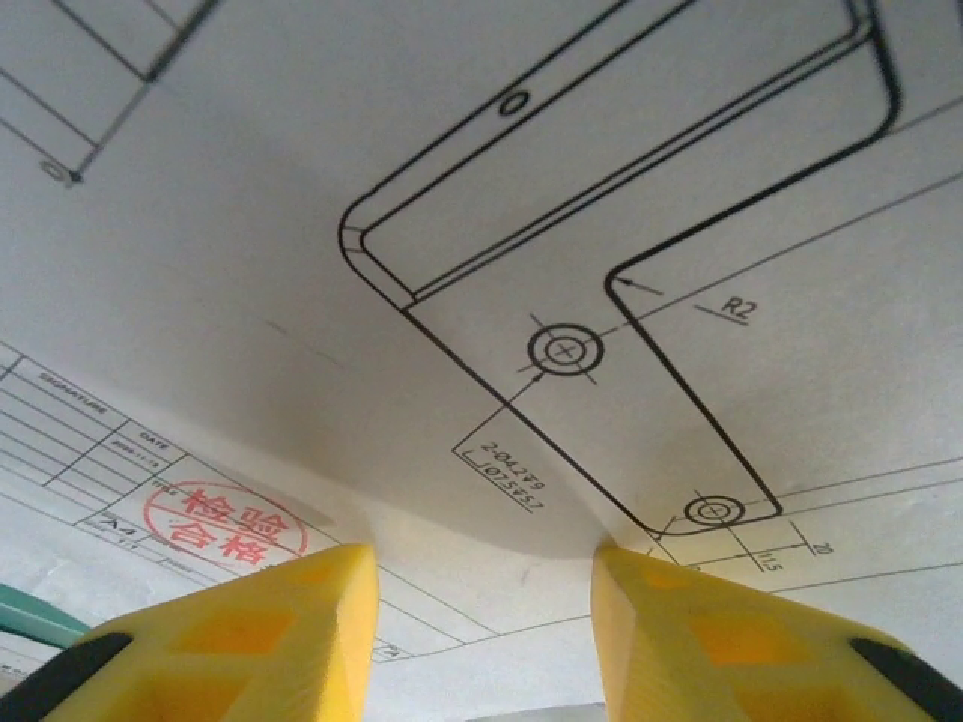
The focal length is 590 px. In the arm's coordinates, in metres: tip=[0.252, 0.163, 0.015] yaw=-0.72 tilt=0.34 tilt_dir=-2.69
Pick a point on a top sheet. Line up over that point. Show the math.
Top sheet: pixel (497, 227)
Going straight down, the gripper lands at: (488, 561)
Offset right in the image ~ 0.001 m
Offset up in the image ~ 0.063 m
Image right, in the arm's axes = (cos(yaw), sin(yaw)) = (cos(-0.72), sin(-0.72)) = (0.752, -0.659)
Image up, in the arm's axes = (-sin(yaw), cos(yaw)) = (0.659, 0.752)
Move = offset right * image right + offset up * image up = 0.001 * (0.752, -0.659) + 0.063 * (0.659, 0.752) = (0.042, 0.047) m
New position = tip + move = (0.252, 0.163) + (0.042, 0.047) = (0.294, 0.210) m
Distance to move = sqrt(0.042**2 + 0.047**2) = 0.063 m
Lined up to begin with (within 0.02 m)? 0.063 >= 0.02, so no
